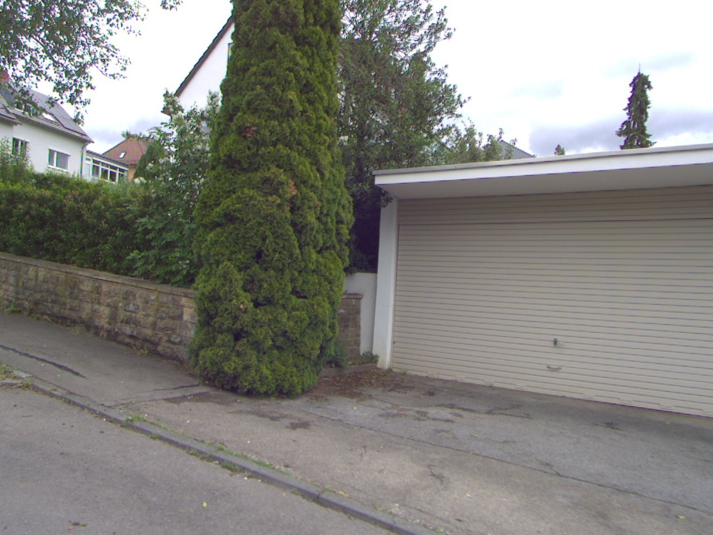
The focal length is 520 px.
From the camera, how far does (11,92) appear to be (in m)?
7.51

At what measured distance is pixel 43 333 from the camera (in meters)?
7.34

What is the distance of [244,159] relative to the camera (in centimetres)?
589

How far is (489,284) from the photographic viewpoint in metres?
8.60

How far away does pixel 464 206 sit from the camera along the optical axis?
348 inches

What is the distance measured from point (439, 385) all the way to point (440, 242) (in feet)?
7.73

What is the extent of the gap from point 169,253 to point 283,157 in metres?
2.39

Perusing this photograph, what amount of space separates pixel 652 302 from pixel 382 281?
4106 millimetres

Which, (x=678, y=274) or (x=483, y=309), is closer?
(x=678, y=274)

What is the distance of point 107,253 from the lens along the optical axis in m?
7.87

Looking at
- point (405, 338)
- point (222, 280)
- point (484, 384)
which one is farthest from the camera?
point (405, 338)

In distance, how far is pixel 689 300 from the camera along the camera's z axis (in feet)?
24.1

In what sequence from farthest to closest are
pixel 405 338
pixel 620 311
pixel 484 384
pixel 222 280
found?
pixel 405 338, pixel 484 384, pixel 620 311, pixel 222 280

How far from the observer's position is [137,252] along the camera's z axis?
286 inches

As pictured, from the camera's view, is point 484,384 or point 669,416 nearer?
point 669,416

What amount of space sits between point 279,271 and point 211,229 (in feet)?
3.04

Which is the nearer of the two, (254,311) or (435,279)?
(254,311)

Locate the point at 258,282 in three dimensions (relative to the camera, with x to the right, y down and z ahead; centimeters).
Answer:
(-115, 16, 596)

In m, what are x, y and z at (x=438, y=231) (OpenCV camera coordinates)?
(1.40, -0.59, 9.05)

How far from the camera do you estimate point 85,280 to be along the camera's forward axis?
25.6 ft

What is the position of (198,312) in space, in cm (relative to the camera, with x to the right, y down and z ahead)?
(-185, 51, 594)

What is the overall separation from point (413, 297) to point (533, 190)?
8.54 ft

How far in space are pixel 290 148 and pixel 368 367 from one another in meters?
4.29
